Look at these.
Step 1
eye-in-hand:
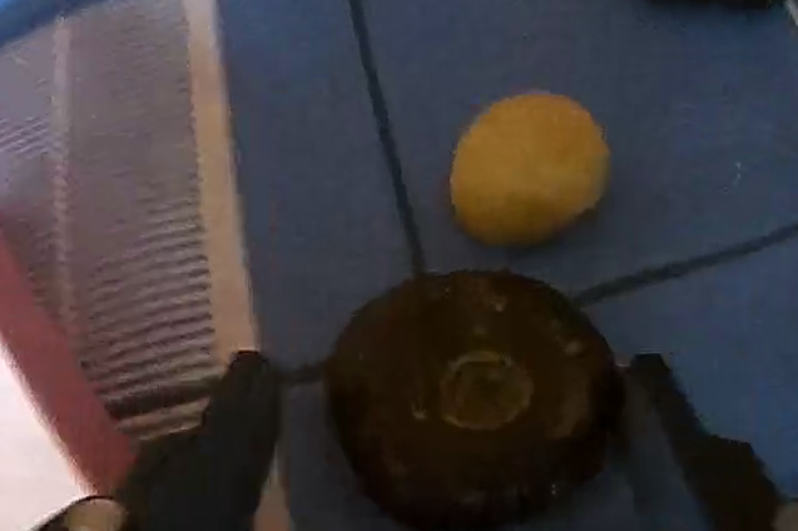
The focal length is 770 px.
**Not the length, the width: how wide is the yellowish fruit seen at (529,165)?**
Approximately 28 millimeters.

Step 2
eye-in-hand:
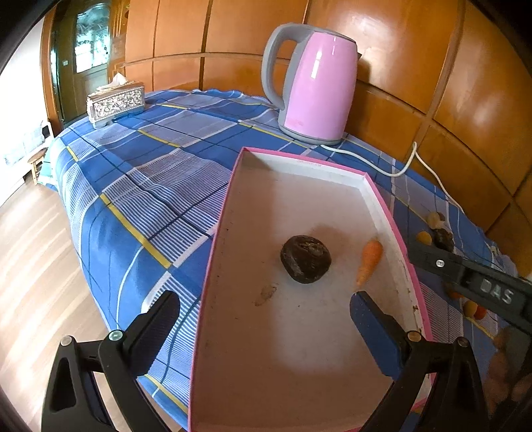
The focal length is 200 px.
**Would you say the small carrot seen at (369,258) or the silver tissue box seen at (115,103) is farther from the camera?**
Looks like the silver tissue box.

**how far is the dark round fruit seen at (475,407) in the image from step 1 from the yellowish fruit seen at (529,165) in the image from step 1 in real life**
About 42 millimeters apart.

